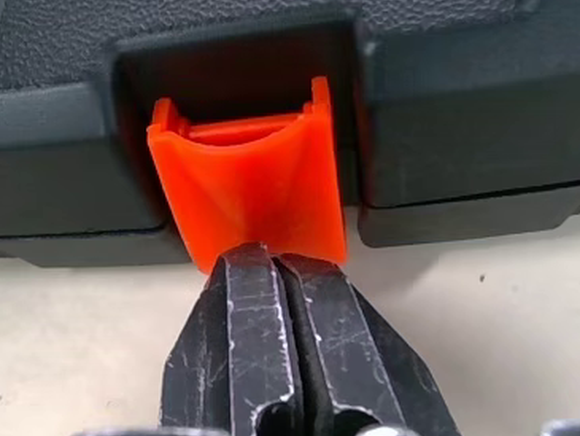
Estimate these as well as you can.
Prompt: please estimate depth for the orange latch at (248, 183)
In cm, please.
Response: That's 8.9 centimetres.

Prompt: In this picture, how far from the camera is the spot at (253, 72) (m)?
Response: Depth: 0.091 metres.

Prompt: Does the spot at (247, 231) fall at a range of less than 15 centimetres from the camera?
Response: yes

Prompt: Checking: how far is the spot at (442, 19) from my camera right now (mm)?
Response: That's 82 millimetres.

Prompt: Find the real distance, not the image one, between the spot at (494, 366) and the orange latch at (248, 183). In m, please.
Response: Looks like 0.058 metres.

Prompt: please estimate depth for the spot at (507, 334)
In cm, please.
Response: Somewhere near 11.6 centimetres.

